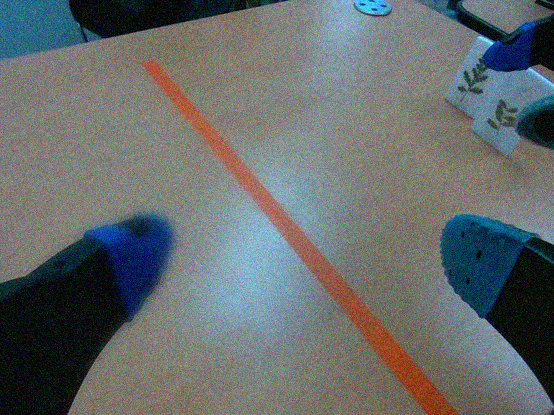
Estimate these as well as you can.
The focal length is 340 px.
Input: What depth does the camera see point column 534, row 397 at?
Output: ~258mm
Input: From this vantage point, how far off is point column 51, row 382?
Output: ~69mm
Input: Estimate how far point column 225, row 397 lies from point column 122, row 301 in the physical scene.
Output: ~185mm
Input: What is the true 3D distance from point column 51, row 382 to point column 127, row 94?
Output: ~429mm
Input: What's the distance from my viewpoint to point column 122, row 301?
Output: ~92mm
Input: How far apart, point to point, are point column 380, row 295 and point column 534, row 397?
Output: ~133mm
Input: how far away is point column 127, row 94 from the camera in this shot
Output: ~426mm
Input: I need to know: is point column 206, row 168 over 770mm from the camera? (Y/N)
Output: N
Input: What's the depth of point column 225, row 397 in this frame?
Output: ~242mm
